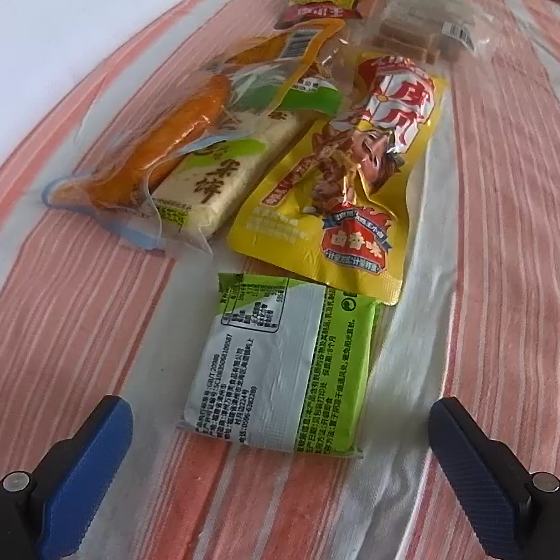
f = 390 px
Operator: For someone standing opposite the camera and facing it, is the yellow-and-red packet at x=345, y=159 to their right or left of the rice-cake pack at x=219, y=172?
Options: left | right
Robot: left
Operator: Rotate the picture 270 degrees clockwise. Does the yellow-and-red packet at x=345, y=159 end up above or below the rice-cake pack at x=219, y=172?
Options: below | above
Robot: above
